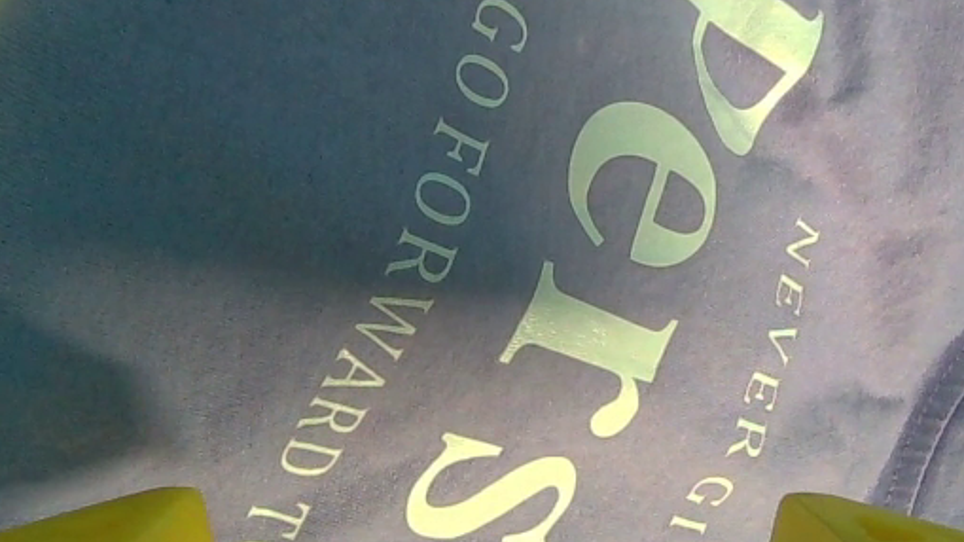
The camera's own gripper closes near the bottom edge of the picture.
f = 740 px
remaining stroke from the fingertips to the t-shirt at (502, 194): 4 centimetres
